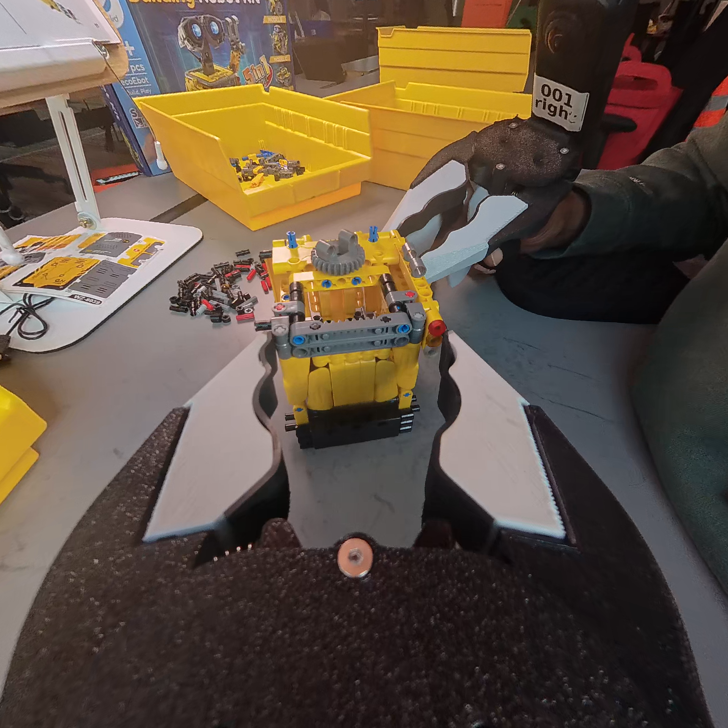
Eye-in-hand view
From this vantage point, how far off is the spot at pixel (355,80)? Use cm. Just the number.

81.2

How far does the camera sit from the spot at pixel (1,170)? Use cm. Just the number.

203.6

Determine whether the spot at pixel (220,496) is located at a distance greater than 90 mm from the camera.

No.

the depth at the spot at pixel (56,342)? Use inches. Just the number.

10.1

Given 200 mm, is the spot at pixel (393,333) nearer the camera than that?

Yes.

